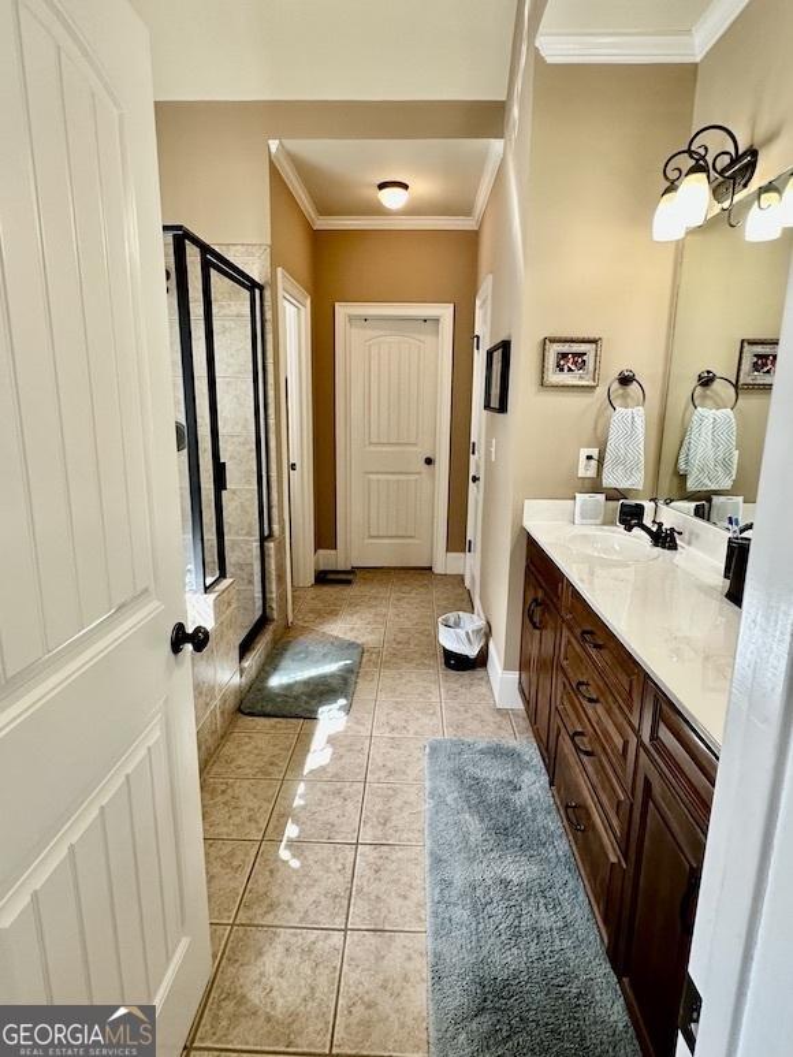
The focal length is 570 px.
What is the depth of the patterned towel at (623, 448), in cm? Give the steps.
Endpoints: (624, 407), (622, 491)
Real size ≈ 34.0 cm
Size in the image = √((624 - 622)² + (491 - 407)²) = 84 px
Depth = focal length × real size / size in the image = 570 × 34.0 / 84 = 230.7 cm
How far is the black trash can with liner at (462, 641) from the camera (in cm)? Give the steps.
Endpoints: (462, 611), (462, 671)
Real size ≈ 32.0 cm
Size in the image = 671 - 611 = 60 px
Depth = focal length × real size / size in the image = 570 × 32.0 / 60 = 304.0 cm
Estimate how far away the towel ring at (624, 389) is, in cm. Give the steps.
Endpoints: (626, 368), (626, 407)
Real size ≈ 15.9 cm
Size in the image = 407 - 368 = 39 px
Depth = focal length × real size / size in the image = 570 × 15.9 / 39 = 232.4 cm
